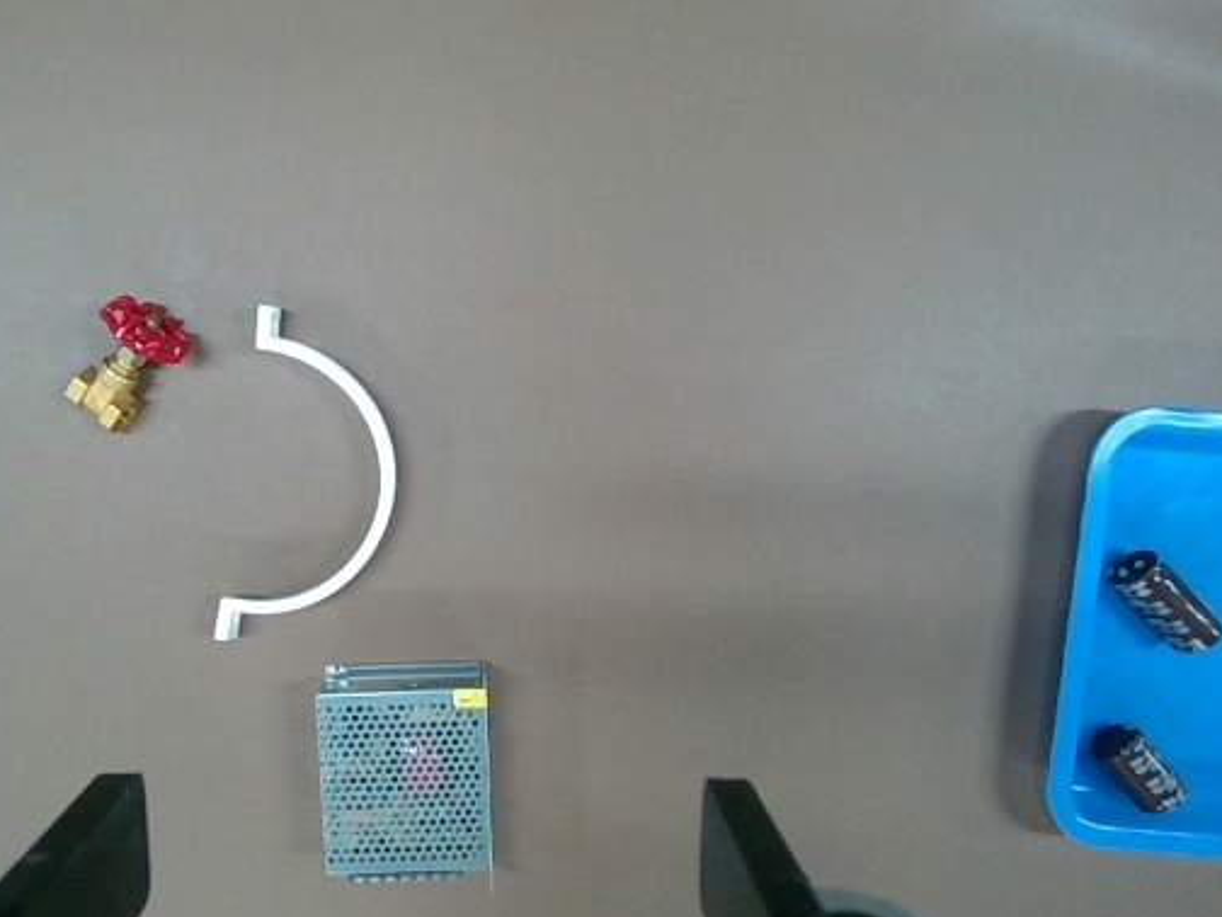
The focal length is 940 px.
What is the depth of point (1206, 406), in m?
0.57
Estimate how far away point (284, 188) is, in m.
0.55
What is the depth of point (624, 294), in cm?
56.0
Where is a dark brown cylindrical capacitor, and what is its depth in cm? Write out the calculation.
Pixel: (1145, 583)
Opposite edges: (1120, 557), (1209, 647)
Apparent size = sqrt((1209 - 1120)^2 + (647 - 557)^2) = 127 px
True size: about 7.0 cm
Depth = focal length * true size / apparent size = 940 * 7.0 / 127 = 51.8 cm
